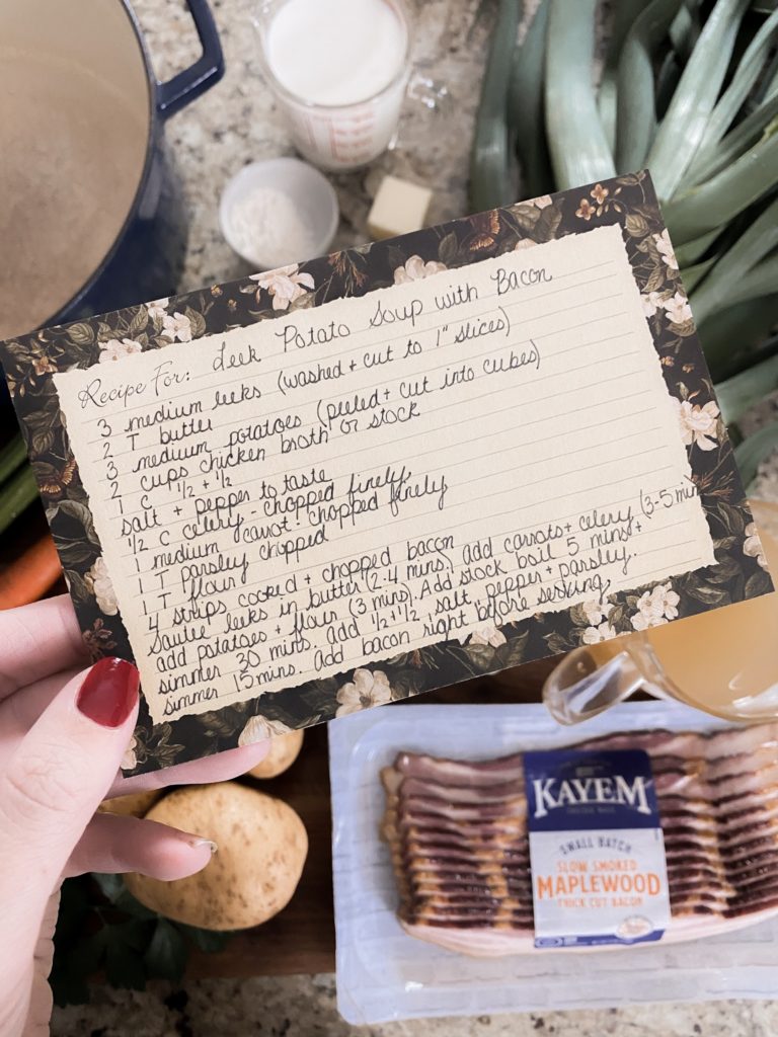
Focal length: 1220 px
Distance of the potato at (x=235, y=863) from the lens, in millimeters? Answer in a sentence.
The range from the camera to the potato at (x=235, y=863) is 535 millimeters.
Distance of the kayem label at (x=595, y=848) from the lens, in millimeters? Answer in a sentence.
The range from the camera to the kayem label at (x=595, y=848) is 554 millimeters.
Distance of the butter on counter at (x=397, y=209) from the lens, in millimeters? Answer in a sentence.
The range from the camera to the butter on counter at (x=397, y=209) is 576 millimeters.
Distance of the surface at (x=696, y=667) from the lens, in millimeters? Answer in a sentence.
The range from the camera to the surface at (x=696, y=667) is 493 millimeters.
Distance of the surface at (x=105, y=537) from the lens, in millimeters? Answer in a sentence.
The range from the camera to the surface at (x=105, y=537) is 420 millimeters.
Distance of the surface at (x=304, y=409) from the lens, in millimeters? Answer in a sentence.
The range from the camera to the surface at (x=304, y=409) is 421 millimeters.
